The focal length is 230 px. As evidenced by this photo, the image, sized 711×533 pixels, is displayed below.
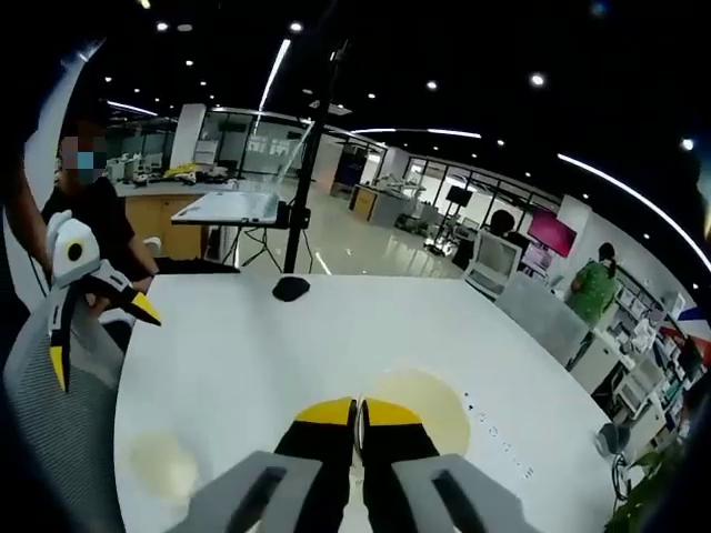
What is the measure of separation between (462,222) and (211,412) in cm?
555.8

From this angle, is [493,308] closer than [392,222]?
Yes

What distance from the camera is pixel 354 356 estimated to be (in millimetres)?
436

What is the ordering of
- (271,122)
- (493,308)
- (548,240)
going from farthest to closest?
(271,122), (548,240), (493,308)

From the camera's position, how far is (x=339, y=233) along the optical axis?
12.391 feet

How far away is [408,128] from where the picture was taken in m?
4.427

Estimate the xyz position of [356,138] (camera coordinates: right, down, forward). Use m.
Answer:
(-0.004, -3.892, 5.264)

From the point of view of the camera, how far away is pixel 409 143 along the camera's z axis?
5.281 meters

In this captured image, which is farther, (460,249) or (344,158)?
(344,158)

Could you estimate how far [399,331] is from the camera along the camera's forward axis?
55.2 centimetres

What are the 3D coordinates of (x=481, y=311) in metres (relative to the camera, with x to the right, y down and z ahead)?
(0.487, 0.097, 0.816)

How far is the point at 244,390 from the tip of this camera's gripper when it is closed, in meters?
0.264

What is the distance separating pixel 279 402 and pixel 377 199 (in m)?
4.933

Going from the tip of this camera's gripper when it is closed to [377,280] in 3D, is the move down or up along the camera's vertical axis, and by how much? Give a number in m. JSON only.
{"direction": "up", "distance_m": 0.075}

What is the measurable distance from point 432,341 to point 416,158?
6.339m

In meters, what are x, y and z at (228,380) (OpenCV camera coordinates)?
(-0.195, 0.143, 0.299)

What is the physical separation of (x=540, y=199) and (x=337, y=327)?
5843mm

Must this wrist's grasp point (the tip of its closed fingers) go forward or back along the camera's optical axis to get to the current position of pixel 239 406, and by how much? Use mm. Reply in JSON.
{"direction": "forward", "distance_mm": 141}

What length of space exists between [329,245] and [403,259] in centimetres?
120.5

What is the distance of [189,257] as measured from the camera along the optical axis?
62.53 inches

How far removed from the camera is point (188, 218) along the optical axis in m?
0.433

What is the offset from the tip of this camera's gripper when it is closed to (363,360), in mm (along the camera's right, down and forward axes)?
(3, 86, 306)

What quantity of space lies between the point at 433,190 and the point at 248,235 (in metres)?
4.480

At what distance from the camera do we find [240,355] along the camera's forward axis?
34.9 centimetres

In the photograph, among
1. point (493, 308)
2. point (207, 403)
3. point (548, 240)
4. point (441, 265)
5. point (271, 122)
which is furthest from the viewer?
point (271, 122)

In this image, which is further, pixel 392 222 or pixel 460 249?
pixel 392 222

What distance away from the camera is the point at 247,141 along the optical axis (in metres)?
4.839
